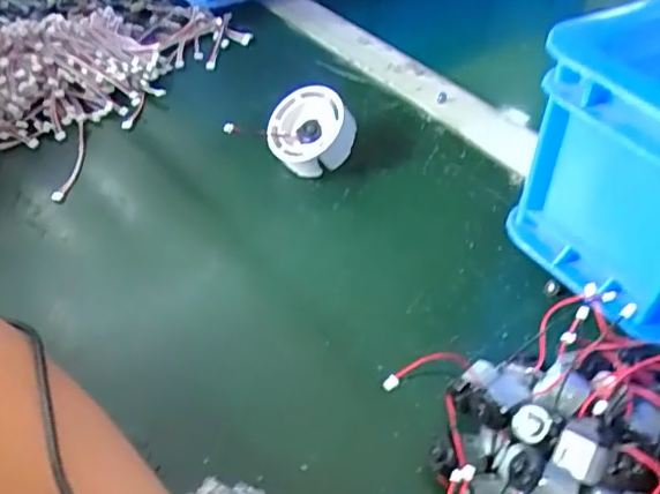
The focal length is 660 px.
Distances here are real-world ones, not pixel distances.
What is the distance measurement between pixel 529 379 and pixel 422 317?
8.3 cm

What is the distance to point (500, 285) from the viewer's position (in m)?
0.385

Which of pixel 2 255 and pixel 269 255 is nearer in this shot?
pixel 269 255

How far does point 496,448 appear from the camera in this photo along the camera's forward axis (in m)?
0.296

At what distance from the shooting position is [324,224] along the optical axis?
1.394 ft

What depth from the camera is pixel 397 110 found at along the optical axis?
0.495 metres

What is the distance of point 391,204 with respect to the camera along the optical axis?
1.424 ft

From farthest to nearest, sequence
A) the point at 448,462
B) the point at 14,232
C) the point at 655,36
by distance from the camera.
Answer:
1. the point at 14,232
2. the point at 655,36
3. the point at 448,462

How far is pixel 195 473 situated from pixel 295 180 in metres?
0.208

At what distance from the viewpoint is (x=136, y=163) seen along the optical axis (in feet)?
1.560

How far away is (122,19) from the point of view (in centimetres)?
57.7

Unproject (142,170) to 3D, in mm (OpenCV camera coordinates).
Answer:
(-134, -55, 471)

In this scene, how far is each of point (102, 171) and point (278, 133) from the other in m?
0.129

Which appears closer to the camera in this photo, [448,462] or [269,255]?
[448,462]

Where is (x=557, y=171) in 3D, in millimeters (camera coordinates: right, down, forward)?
(116, -38, 335)

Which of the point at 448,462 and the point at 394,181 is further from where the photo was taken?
the point at 394,181

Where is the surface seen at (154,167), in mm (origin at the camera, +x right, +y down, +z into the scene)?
(-126, -56, 472)

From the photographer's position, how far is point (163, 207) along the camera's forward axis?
1.478 feet

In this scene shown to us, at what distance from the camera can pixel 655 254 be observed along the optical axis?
30.1 centimetres

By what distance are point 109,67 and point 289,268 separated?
231 mm

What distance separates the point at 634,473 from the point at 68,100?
0.444m

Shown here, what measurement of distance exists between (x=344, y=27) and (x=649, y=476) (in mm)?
448

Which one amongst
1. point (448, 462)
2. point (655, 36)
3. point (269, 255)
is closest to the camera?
point (448, 462)
